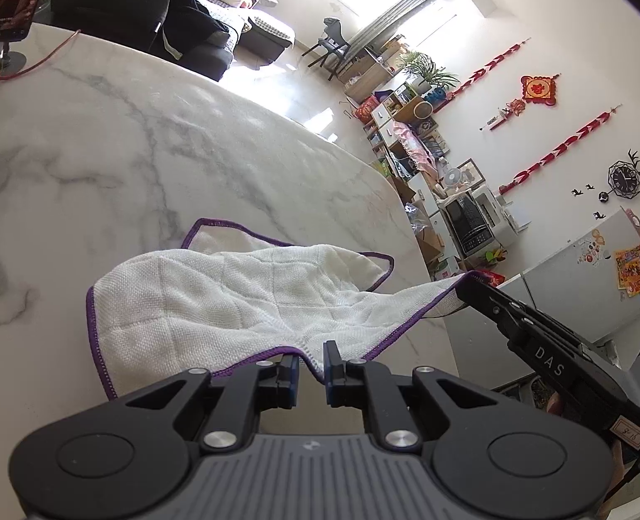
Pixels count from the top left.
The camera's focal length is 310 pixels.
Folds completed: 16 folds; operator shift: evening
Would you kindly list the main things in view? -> Cloth, table, grippers, potted plant, chair, microwave, wall clock, red decorations
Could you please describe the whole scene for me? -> The view is tilted and shows a bright room with a pale, marble-patterned table in front. A white cloth with purple trim lies on the table, with a black gripper in the foreground and another black gripper labelled DAS at the right holding a corner of the cloth. Behind the table are a cluttered storage area with a plant and a microwave, and a white wall with red hanging decorations and a black clock.
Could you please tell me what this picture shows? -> A black gripper is positioned at a marble-patterned table where a white cloth with purple edging lies crumpled, with a home interior in the background.
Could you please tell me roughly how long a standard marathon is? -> About 42.2 kilometres
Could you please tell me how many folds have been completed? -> 16 folds
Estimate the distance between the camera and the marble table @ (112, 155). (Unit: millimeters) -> 232 mm.
